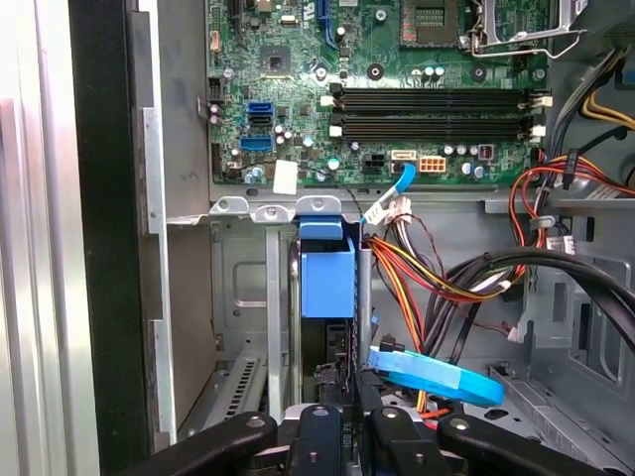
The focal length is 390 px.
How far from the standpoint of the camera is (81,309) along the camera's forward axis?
0.319 m

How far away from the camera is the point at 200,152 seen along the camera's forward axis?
271 mm

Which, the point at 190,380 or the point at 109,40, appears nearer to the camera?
the point at 109,40

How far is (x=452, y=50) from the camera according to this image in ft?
0.932

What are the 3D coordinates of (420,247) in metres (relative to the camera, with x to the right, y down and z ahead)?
(0.080, 0.004, 0.307)

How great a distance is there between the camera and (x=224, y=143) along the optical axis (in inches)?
11.32

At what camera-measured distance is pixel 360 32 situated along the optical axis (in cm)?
28.3

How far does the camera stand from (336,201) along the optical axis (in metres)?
0.151

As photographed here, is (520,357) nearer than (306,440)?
No

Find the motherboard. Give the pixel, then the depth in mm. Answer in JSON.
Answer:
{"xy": [397, 99], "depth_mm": 283}

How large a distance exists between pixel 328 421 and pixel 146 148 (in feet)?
0.361

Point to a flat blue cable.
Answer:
(437, 375)

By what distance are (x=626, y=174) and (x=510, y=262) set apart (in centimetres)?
14.6

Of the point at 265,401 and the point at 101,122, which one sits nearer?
the point at 101,122

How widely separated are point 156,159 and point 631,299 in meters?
0.230

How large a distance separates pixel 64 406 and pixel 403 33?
1.319 feet

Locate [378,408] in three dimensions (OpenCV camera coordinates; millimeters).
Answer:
(18, 49, 117)

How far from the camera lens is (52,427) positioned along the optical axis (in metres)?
0.328

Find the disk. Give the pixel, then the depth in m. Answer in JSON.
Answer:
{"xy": [327, 283], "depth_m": 0.156}

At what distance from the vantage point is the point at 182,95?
0.743ft
